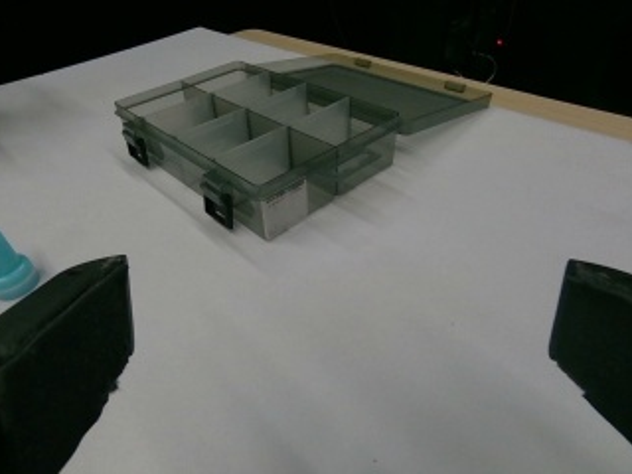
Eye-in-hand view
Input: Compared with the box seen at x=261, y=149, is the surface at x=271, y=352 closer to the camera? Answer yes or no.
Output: Yes
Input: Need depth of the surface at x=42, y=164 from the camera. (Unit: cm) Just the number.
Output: 36.3
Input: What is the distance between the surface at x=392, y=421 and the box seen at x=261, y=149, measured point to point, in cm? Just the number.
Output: 19.0
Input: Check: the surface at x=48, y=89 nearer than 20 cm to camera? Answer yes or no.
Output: No
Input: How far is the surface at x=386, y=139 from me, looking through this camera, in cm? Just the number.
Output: 30.5
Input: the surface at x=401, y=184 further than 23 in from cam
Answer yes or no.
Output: No
